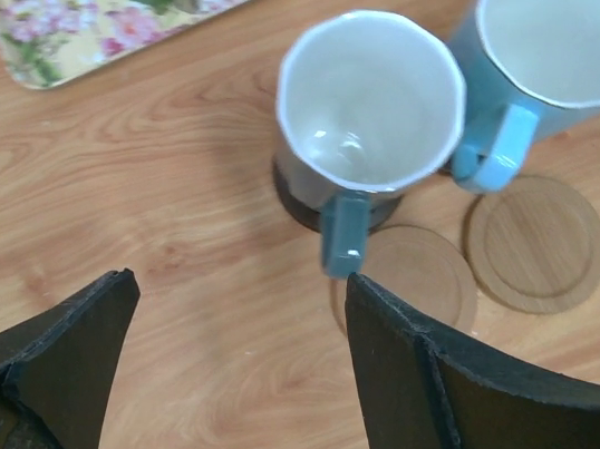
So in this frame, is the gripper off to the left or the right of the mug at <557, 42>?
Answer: Left
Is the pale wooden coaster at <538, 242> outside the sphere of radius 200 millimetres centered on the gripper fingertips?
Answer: Yes
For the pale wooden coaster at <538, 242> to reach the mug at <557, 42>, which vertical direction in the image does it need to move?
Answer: Up
